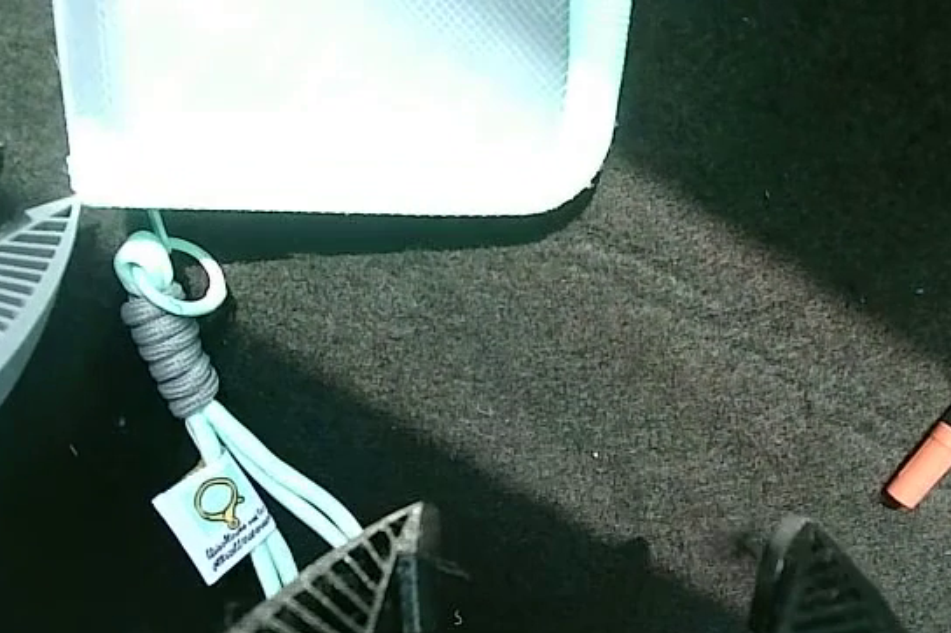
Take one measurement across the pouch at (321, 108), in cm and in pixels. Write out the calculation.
True span ~ 13.8 cm
Edges: (65, 108), (616, 108)
Span in the image = 616 - 65 = 551 px
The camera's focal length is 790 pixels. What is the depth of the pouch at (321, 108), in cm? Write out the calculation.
Distance from the camera = focal length * true span / span in the image = 790 * 13.8 / 551 = 19.8 cm
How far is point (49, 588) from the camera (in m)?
0.248
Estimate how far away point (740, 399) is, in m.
0.227
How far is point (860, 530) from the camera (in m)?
0.240
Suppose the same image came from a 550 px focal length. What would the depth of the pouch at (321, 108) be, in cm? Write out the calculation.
Distance from the camera = focal length * true span / span in the image = 550 * 13.8 / 551 = 13.8 cm
